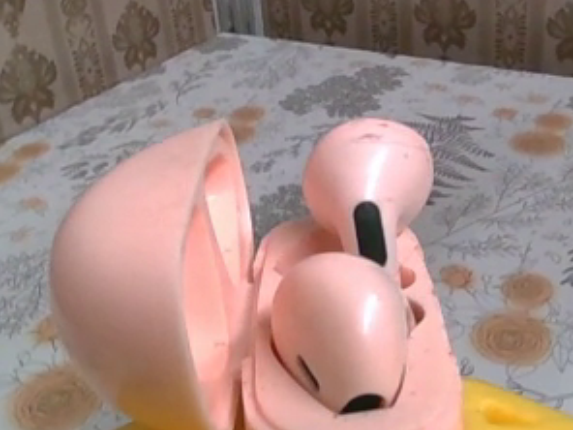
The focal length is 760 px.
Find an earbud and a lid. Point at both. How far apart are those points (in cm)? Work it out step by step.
Earbud: at (339, 308), depth ≈ 6.5 cm
Lid: at (150, 268), depth ≈ 6.1 cm
Difference across the image ≈ 1.6 cm
Depth difference = 6.5 − 6.1 = 0.4 cm
Straight-line distance = √(difference across the image² + depth difference²) = √(1.6² + 0.4²) = 1.6 cm
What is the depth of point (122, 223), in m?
0.066
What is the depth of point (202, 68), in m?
0.749
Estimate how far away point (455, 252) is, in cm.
44.3
